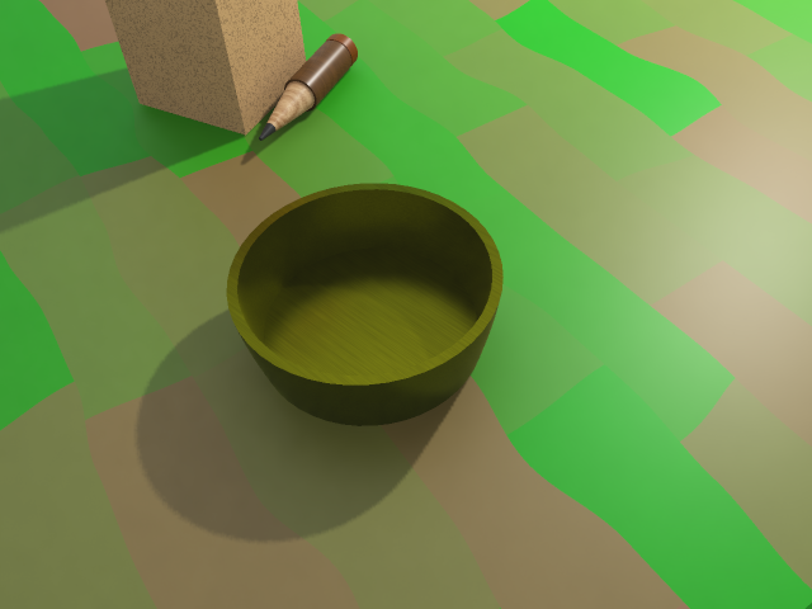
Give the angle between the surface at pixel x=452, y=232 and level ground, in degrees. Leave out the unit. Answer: 81
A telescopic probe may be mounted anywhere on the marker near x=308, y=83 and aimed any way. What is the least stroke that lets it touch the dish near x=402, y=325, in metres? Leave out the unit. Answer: 0.078
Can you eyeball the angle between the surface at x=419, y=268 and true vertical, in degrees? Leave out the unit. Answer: 90
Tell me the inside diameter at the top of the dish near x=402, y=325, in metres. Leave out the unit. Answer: 0.092
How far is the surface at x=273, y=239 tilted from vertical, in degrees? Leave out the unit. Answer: 8
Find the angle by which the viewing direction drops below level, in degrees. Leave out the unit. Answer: 49
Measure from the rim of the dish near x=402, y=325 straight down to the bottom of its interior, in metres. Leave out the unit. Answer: 0.028
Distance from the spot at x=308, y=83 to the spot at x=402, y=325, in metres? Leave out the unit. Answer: 0.156
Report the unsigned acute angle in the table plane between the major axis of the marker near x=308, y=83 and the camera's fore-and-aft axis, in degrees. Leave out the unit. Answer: 27
